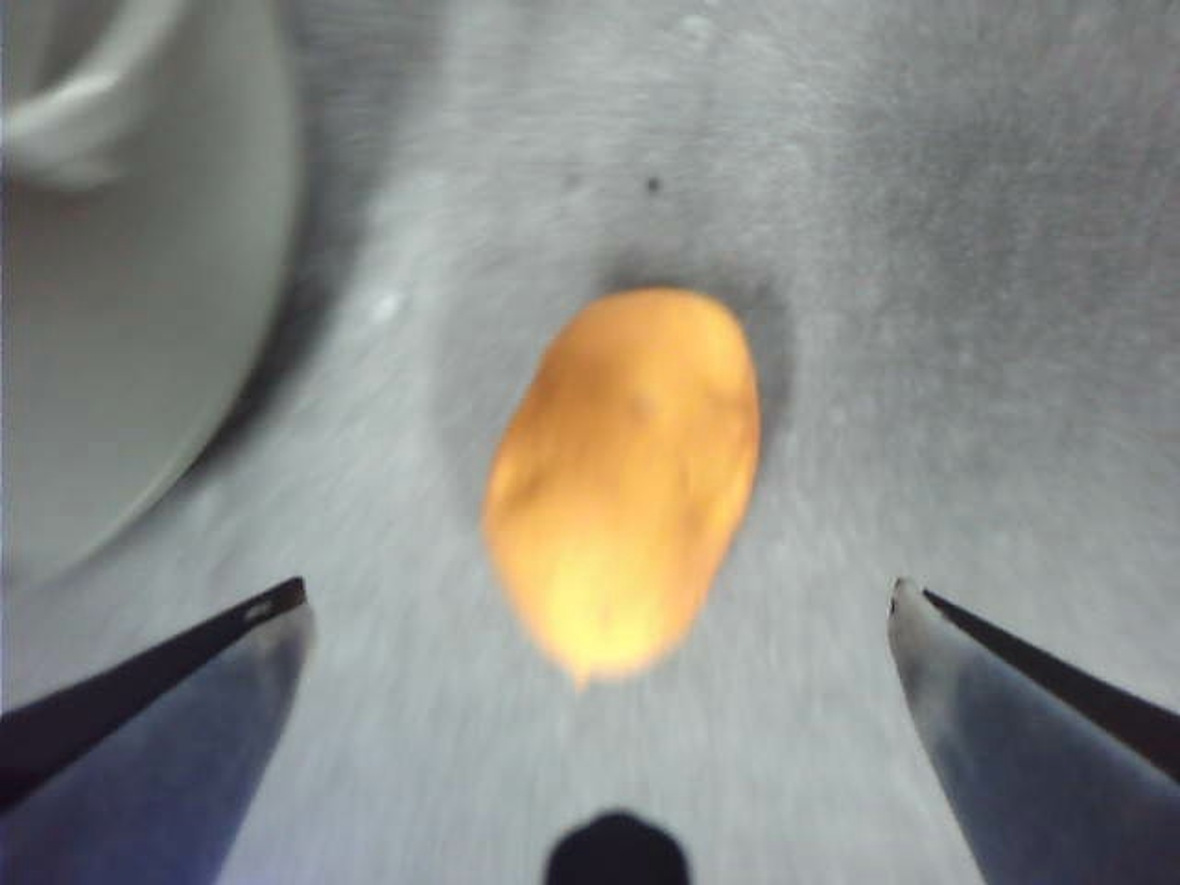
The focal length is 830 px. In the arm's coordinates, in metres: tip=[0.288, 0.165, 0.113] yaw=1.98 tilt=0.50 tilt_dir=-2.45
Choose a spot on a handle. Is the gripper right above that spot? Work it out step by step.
Handle: pixel (63, 133)
Going straight down, the gripper lands at: (637, 581)
Gap right in the picture ≈ -0.092 m
Gap up in the picture ≈ 0.078 m
Picture right, in the arm's axes = (cos(yaw), sin(yaw)) = (cos(1.98), sin(1.98)) = (-0.398, 0.917)
Picture up, in the arm's axes = (-sin(yaw), cos(yaw)) = (-0.917, -0.398)
Move = gap right × picture right + gap up × picture up = -0.092 × (-0.398, 0.917) + 0.078 × (-0.917, -0.398) = (-0.035, -0.115) m
Target = tip + move = (0.288, 0.165) + (-0.035, -0.115) = (0.253, 0.050) m
Length of the move = √((-0.035)² + (-0.115)²) = 0.120 m
Lined up (within 0.02 m)? 0.120 ≥ 0.02, so no
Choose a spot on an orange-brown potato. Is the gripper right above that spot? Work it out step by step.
Orange-brown potato: pixel (624, 465)
Going straight down, the gripper lands at: (637, 581)
Gap right in the picture ≈ -0.003 m
Gap up in the picture ≈ 0.026 m
Picture right, in the arm's axes = (cos(yaw), sin(yaw)) = (cos(1.98), sin(1.98)) = (-0.398, 0.917)
Picture up, in the arm's axes = (-sin(yaw), cos(yaw)) = (-0.917, -0.398)
Move = gap right × picture right + gap up × picture up = -0.003 × (-0.398, 0.917) + 0.026 × (-0.917, -0.398) = (-0.023, -0.013) m
Target = tip + move = (0.288, 0.165) + (-0.023, -0.013) = (0.265, 0.152) m
Length of the move = √((-0.023)² + (-0.013)²) = 0.026 m
Lined up (within 0.02 m)? 0.026 ≥ 0.02, so no
